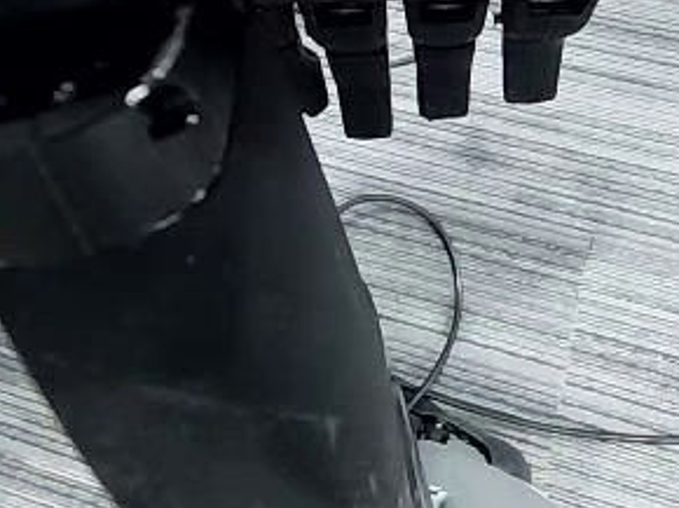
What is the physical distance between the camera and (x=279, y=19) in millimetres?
80

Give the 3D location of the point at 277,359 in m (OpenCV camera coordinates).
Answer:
(-0.007, 0.012, 0.087)

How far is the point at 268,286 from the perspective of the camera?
0.083 meters

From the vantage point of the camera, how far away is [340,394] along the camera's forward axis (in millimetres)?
97

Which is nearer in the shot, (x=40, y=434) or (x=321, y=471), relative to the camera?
(x=321, y=471)

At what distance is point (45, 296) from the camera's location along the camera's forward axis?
0.075 m

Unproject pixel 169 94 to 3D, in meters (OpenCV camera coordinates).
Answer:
(-0.016, -0.015, 0.068)

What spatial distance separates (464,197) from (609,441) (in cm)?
23.9

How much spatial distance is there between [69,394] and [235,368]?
1.8 centimetres

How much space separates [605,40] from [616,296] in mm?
250

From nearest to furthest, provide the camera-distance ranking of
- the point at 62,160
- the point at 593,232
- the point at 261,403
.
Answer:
the point at 62,160 → the point at 261,403 → the point at 593,232

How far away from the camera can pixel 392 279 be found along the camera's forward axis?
0.659 m

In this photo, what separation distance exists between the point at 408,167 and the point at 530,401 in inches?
9.27

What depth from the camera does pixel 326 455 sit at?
9.8 centimetres

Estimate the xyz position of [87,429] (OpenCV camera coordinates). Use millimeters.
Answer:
(-29, 20, 87)

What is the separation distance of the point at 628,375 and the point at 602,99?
0.255m

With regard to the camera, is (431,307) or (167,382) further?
(431,307)

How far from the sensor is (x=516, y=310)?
63.5 centimetres

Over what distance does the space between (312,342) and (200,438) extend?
0.017m

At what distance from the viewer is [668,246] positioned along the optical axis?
62.6cm

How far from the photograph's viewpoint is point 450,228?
0.658 meters

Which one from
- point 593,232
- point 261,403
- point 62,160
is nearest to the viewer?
point 62,160
